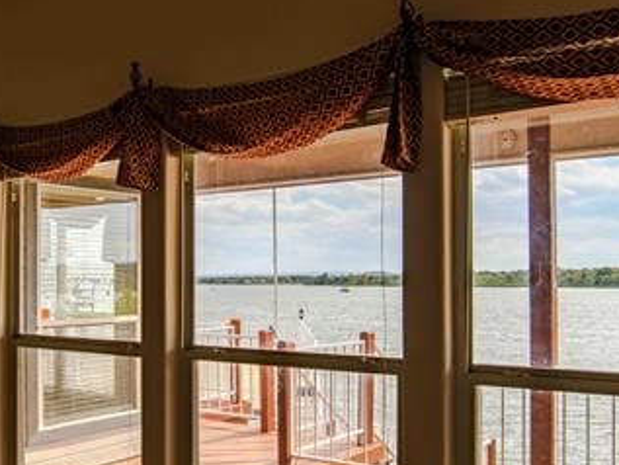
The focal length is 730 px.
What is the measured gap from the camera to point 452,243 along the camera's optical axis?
2416 mm

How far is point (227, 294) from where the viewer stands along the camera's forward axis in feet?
10.0

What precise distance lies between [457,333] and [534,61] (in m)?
0.86

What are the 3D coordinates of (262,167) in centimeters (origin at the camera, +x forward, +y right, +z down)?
(301, -19, -26)

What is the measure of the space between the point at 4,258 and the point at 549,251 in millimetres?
2689

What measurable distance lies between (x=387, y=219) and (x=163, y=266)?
99 centimetres

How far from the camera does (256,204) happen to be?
3033mm

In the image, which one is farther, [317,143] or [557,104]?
[317,143]

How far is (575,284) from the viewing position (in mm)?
2327

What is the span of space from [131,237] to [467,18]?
1.80 m

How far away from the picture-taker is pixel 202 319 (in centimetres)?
308

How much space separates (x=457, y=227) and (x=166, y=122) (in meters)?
1.22

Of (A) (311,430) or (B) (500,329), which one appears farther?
(A) (311,430)

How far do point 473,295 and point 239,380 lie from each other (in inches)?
43.4

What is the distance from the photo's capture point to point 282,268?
9.64ft

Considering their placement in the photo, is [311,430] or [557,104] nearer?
[557,104]

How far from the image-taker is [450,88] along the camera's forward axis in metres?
2.42

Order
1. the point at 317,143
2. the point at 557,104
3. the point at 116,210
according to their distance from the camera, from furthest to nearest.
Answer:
the point at 116,210
the point at 317,143
the point at 557,104

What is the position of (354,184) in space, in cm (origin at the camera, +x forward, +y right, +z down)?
(276, 16, -17)

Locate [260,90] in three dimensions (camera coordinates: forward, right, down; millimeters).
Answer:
(2692, -180, -506)

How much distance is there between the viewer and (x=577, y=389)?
7.30 feet

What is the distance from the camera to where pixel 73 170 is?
3.26m

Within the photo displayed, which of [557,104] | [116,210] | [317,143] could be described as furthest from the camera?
[116,210]
